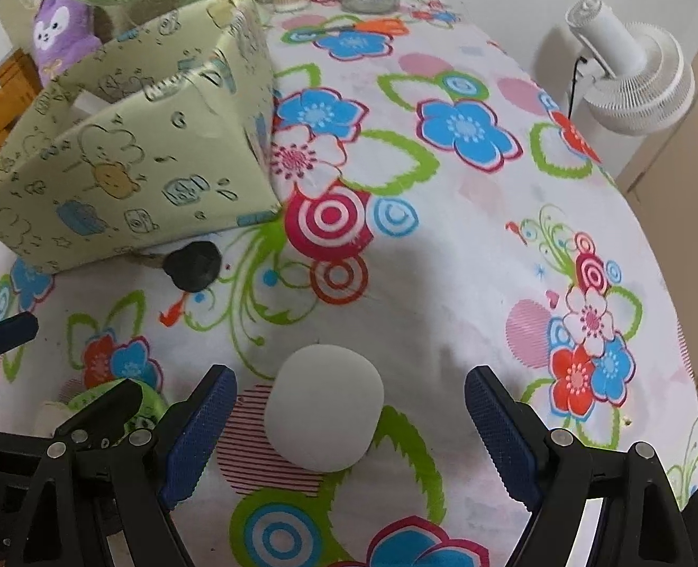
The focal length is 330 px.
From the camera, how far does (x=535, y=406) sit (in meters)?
0.135

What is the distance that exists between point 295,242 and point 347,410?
94 mm

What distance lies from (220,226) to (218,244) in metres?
0.013

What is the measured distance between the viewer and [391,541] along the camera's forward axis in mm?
113

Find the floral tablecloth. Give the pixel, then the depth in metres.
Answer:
(458, 259), 0.168 metres

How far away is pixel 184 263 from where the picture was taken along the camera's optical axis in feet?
0.560

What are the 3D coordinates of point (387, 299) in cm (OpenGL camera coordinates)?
(1.9, -0.8, -16.1)

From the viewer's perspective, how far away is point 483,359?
14.6cm

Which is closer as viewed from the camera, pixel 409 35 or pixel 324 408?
pixel 324 408

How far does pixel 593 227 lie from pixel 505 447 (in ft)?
0.583

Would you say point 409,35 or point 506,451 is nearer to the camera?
point 506,451

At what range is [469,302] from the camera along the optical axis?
0.519 ft

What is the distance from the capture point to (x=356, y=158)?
200 mm

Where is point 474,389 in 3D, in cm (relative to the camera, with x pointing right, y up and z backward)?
(4.5, -3.8, -10.6)

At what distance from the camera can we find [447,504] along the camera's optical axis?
0.119 metres

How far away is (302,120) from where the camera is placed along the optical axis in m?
0.219

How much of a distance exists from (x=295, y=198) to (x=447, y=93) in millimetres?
163
